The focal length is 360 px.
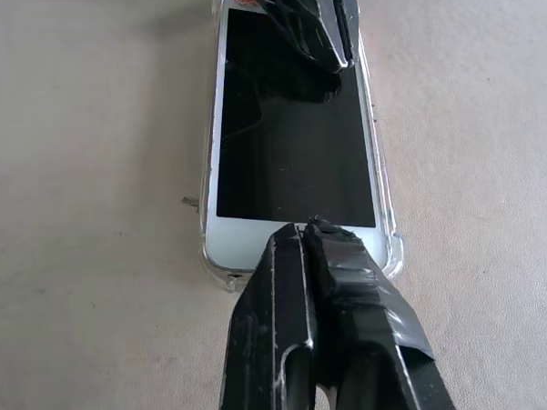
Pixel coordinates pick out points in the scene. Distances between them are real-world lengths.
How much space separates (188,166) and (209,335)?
52 mm

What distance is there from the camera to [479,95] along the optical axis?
144 millimetres

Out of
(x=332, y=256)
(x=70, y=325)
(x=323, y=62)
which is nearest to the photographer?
(x=332, y=256)

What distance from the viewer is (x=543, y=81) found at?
151 mm

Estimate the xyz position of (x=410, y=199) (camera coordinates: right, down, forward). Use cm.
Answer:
(4.6, -0.2, 12.1)

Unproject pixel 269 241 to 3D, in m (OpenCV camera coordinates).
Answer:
(-0.001, 0.008, 0.082)

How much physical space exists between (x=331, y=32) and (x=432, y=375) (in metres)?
0.111

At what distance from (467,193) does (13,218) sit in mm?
147

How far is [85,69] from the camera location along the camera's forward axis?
5.07 inches

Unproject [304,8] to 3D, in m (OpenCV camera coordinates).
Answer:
(0.010, -0.067, 0.122)

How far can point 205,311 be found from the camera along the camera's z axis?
0.322 ft

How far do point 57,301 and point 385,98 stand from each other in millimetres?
128

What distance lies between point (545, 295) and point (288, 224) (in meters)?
0.086

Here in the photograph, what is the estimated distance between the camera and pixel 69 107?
0.399 feet

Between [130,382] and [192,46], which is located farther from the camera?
[192,46]

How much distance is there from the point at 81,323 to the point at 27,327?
0.046 ft

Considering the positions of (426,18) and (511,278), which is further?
(426,18)

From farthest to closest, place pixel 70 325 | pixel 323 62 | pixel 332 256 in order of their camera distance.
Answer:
pixel 323 62 → pixel 70 325 → pixel 332 256

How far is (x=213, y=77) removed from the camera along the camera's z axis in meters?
0.125

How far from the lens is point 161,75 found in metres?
0.129

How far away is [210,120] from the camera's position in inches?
4.61

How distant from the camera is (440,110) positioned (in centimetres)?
13.8

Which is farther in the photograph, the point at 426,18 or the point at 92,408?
the point at 426,18
